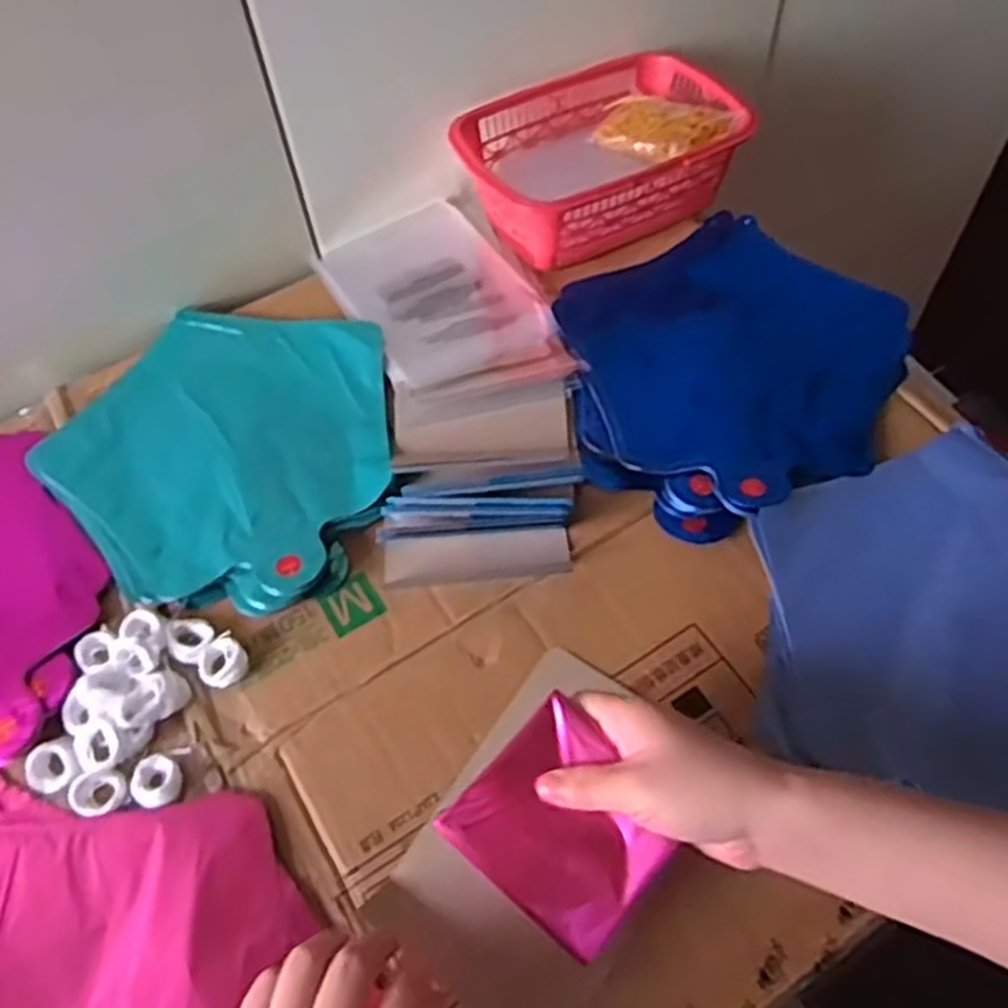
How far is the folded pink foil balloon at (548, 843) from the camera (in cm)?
41.6
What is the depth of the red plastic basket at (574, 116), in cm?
68.9
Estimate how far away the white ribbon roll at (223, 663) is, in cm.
49.9
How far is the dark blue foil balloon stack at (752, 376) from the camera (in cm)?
60.2
